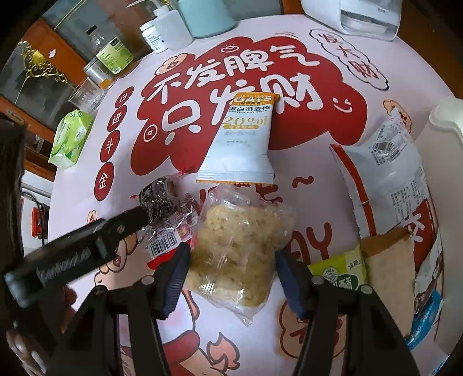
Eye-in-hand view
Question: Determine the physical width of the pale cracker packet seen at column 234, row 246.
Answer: 5.5 centimeters

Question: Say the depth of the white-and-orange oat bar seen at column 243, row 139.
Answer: 13.1 centimeters

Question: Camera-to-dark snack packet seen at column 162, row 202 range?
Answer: 16.4 centimeters

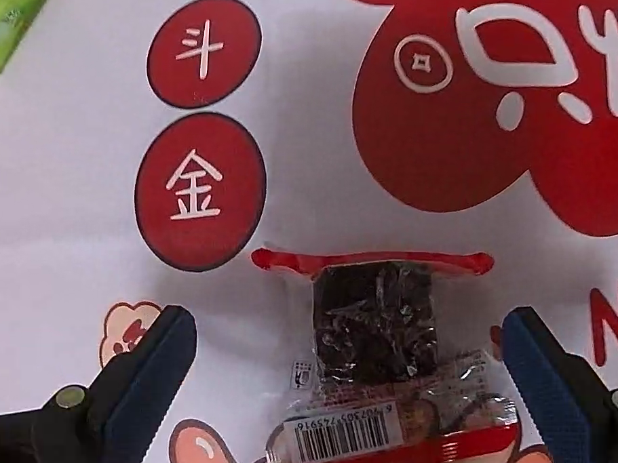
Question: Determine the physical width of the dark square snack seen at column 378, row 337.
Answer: 3.7 centimeters

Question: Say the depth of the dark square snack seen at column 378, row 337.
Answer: 12.1 centimeters

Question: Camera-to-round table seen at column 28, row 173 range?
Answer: 15.6 centimeters

